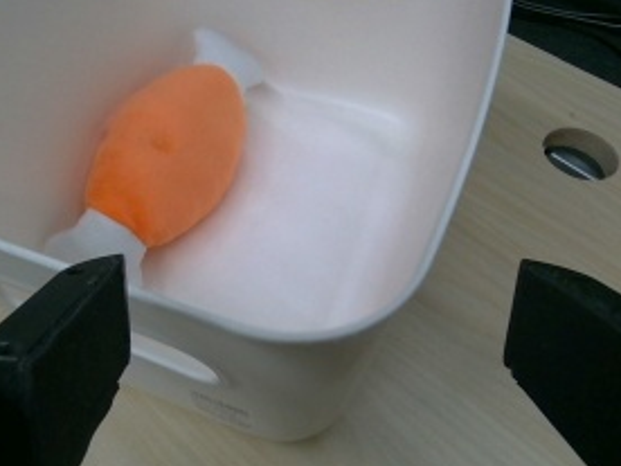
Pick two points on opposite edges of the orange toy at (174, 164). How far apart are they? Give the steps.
Real span ≈ 7.0 cm
Endpoints: (109, 131), (223, 190)
Span in pixels = √((223 − 109)² + (190 − 131)²) = 128 px
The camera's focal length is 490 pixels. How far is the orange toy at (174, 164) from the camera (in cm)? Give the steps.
Distance = focal length × real span / span in pixels = 490 × 7.0 / 128 = 26.8 cm
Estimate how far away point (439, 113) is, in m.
0.315
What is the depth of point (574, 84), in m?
0.370
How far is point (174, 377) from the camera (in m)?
0.181
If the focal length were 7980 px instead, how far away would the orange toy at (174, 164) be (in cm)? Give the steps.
Distance = focal length × real span / span in pixels = 7980 × 7.0 / 128 = 436.4 cm
